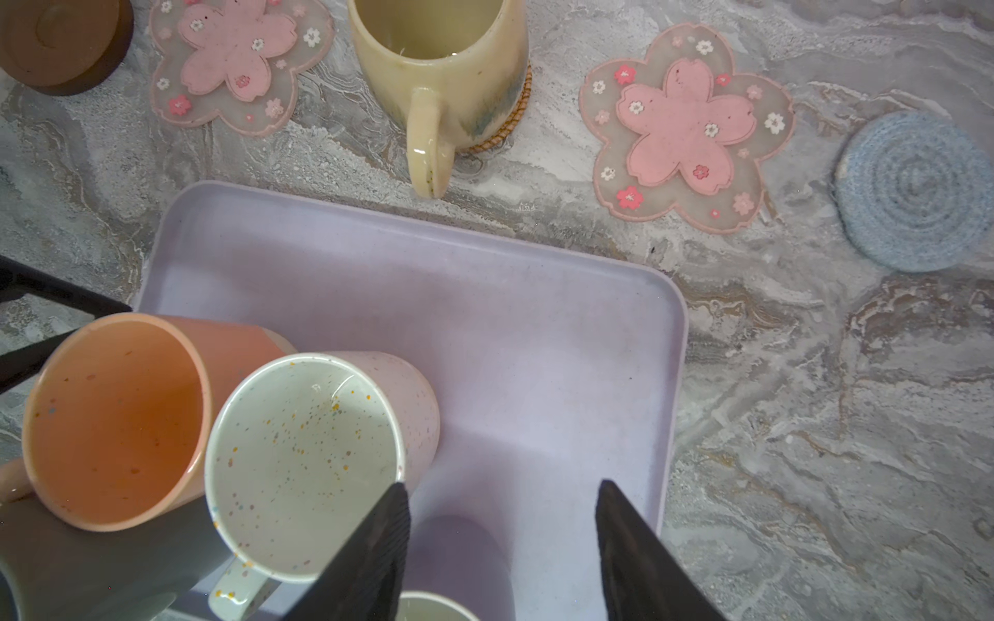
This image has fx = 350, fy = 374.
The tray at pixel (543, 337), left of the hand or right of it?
For the tray at pixel (543, 337), it's right.
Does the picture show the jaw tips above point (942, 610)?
Yes.
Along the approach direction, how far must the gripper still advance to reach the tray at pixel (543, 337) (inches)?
5.8 inches from the fingertips.
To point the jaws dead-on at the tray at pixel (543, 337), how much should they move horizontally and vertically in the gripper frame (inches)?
Go 1.2 inches right and 1.6 inches down.
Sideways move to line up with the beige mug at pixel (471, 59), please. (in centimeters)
Probably 1.5 centimeters left.
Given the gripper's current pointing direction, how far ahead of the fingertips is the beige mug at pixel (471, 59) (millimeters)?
It's 144 millimeters.
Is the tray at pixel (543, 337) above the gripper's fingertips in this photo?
Yes.
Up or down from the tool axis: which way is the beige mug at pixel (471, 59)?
It's up.
